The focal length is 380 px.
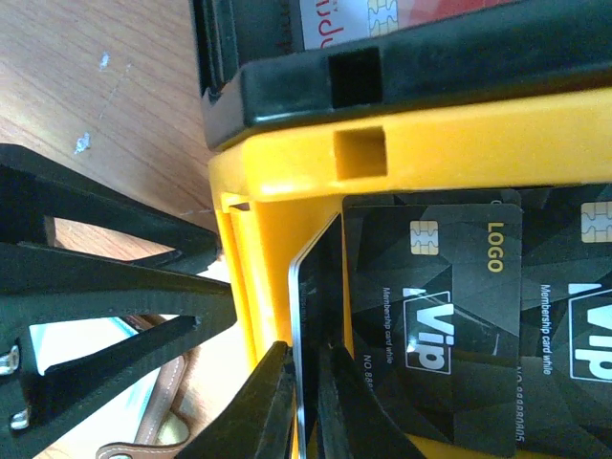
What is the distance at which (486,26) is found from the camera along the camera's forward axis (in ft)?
0.138

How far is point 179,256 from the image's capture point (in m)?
0.149

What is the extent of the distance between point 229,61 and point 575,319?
0.117 m

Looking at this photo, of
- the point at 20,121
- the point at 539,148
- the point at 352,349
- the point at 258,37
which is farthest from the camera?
the point at 20,121

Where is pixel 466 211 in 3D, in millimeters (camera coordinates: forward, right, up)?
(107, 46, 5)

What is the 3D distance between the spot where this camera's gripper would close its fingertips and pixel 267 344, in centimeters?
1.6

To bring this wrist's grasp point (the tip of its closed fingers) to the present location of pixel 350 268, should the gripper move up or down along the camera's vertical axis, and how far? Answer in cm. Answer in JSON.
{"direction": "up", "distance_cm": 1.9}

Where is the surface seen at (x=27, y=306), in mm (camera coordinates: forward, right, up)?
(80, -60, -17)

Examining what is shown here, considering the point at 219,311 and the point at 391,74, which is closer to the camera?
the point at 391,74

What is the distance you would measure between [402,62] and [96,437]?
0.255 metres

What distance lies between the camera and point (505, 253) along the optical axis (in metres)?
0.106

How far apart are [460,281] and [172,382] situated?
13.5cm

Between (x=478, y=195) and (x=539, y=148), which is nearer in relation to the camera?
(x=539, y=148)

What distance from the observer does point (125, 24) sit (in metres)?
0.149

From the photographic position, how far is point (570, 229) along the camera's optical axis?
0.099 meters

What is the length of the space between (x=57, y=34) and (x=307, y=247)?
157 millimetres

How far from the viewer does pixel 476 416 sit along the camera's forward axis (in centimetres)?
12.0

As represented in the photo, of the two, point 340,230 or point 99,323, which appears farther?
point 99,323

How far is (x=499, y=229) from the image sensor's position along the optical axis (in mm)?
105

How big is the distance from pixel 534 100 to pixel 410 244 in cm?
7.6

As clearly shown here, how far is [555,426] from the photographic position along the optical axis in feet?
0.369

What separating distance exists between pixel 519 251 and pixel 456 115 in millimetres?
76

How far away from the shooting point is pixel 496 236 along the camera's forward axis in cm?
10.5

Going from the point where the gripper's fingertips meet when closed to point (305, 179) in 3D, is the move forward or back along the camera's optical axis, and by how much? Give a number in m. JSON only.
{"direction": "back", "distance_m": 0.043}

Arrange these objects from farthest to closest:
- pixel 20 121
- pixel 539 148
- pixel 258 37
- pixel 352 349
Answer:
pixel 20 121 → pixel 352 349 → pixel 258 37 → pixel 539 148

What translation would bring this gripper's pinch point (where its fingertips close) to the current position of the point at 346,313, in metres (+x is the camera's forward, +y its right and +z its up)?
(0.025, 0.012, 0.005)

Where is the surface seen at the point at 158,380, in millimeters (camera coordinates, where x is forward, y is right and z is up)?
(172, -68, -71)
